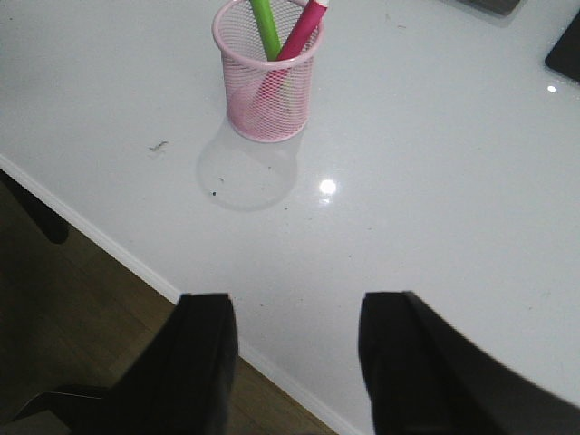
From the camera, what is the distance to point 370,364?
0.333 ft

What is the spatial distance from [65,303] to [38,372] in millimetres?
165

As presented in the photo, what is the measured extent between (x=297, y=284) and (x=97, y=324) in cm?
89.3

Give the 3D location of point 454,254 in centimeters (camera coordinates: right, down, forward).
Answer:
(14.1, 4.0, 37.9)

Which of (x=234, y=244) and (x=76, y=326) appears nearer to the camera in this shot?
(x=234, y=244)

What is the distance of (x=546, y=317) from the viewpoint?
0.355 meters

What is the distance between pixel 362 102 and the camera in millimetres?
459

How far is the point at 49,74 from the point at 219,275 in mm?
285

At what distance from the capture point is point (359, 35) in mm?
509

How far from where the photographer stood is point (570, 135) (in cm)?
45.0

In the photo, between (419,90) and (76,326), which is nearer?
(419,90)

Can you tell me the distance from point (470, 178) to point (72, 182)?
1.185 feet

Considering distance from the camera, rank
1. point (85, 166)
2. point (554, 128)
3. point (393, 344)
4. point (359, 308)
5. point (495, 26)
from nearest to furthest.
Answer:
point (393, 344) → point (359, 308) → point (85, 166) → point (554, 128) → point (495, 26)

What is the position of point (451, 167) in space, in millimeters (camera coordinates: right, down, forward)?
(156, -38, 424)

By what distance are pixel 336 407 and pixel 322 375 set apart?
0.075ft

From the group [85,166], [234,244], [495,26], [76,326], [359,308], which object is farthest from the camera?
[76,326]

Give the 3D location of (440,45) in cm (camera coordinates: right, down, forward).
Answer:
(17.3, -18.2, 50.7)

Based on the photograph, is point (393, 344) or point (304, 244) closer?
point (393, 344)

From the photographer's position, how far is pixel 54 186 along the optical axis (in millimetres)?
394

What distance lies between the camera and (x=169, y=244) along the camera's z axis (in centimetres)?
37.1

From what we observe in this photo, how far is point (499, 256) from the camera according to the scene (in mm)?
380

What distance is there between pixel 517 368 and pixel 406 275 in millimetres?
102

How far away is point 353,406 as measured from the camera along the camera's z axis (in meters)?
0.315
